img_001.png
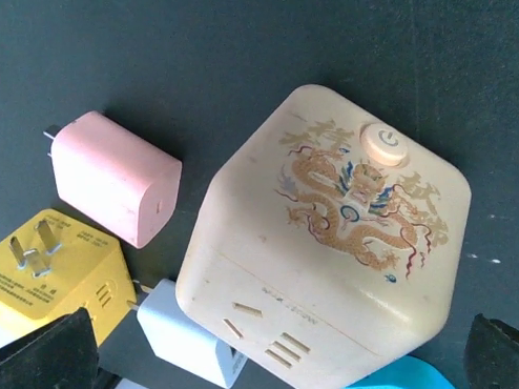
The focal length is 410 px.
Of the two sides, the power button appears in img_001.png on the right.
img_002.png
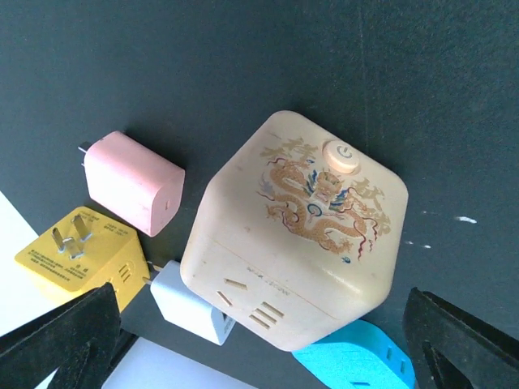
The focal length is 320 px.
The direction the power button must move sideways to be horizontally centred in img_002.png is left.
